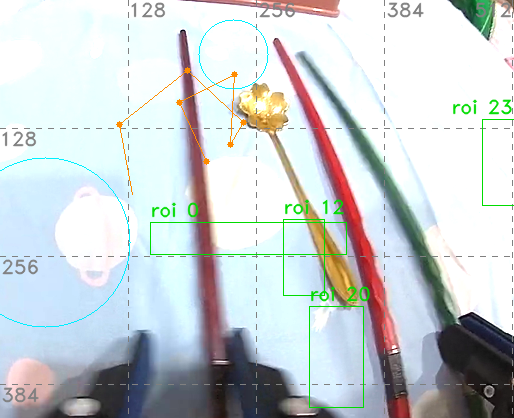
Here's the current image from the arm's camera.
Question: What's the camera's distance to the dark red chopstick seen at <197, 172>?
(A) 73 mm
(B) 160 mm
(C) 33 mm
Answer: B

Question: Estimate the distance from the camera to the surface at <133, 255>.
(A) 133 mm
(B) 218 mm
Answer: A

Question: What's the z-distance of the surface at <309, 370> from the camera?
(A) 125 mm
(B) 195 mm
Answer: A

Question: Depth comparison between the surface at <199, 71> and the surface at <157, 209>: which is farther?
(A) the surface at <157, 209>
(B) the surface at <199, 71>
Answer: B

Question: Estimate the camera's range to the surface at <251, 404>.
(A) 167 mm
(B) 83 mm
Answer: B

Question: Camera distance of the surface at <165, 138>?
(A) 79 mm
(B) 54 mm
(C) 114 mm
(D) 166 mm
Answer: D

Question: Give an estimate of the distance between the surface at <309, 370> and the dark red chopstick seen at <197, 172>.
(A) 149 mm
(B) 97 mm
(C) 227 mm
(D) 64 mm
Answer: B

